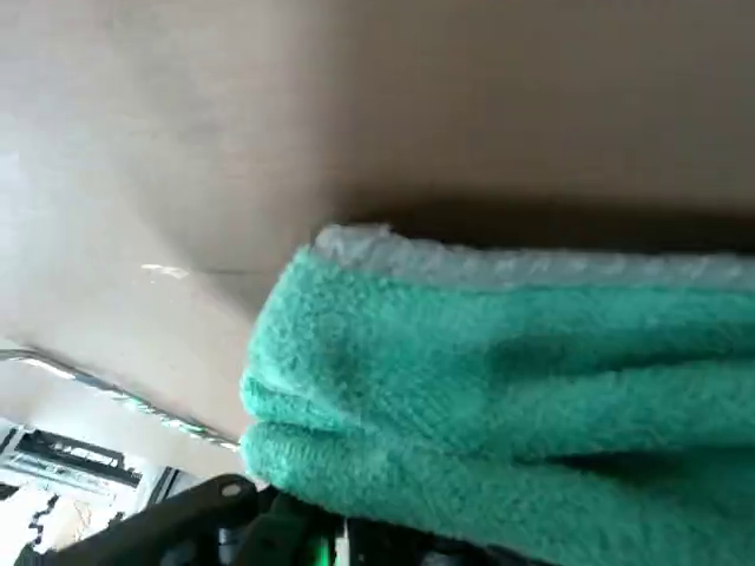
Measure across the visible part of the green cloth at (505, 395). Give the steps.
Real span ~ 3.9 cm
Edges: (491, 543), (516, 289)
Span in the image = sqrt((516 - 491)**2 + (543 - 289)**2) = 255 px
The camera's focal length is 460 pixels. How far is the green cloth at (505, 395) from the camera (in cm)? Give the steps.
Depth = focal length * real span / span in the image = 460 * 3.9 / 255 = 7.0 cm
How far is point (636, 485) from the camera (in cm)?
6.9
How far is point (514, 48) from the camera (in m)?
0.049
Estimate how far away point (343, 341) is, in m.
0.073
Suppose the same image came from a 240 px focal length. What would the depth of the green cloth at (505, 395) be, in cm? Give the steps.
Depth = focal length * real span / span in the image = 240 * 3.9 / 255 = 3.7 cm
